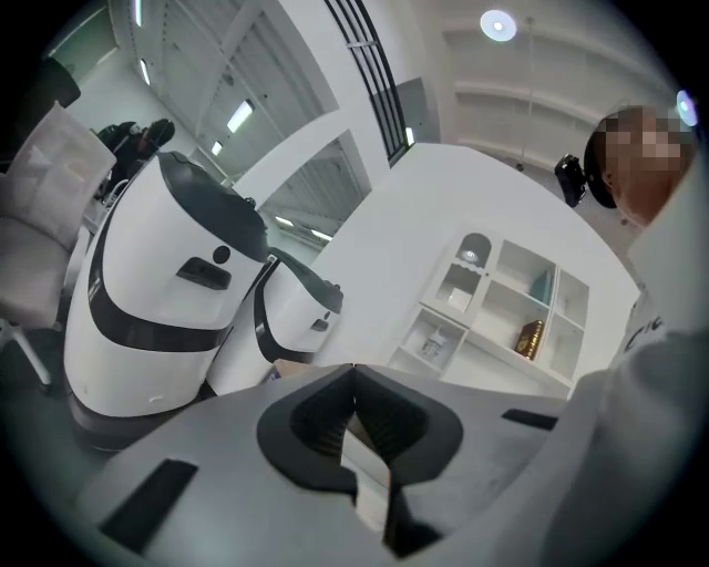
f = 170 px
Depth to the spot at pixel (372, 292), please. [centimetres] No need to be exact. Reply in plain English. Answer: In camera coordinates, the spot at pixel (372, 292) has a depth of 131 cm.
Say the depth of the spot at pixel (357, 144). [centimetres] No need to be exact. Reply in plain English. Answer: The spot at pixel (357, 144) sits 143 cm from the camera.
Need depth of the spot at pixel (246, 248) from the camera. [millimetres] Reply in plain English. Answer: From where the picture was taken, the spot at pixel (246, 248) is about 475 mm away.
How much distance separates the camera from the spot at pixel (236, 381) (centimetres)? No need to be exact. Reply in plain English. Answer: The spot at pixel (236, 381) appears at a camera distance of 64 cm.
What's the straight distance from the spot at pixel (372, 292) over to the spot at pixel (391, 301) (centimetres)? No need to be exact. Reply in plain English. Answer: In the real scene, the spot at pixel (372, 292) and the spot at pixel (391, 301) are separated by 17 cm, point to point.
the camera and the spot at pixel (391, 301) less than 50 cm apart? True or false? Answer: False
